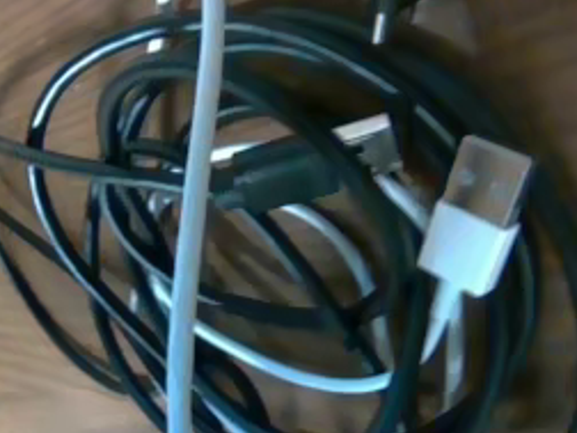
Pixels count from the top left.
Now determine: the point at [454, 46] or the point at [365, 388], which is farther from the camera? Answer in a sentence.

The point at [365, 388] is farther.

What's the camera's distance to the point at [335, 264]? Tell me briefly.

17.1 cm from the camera.

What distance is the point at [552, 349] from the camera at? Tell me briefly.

15.1 cm from the camera.

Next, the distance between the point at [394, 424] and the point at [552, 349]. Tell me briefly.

Somewhere around 3.6 cm.

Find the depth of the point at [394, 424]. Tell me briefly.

13.7 cm.

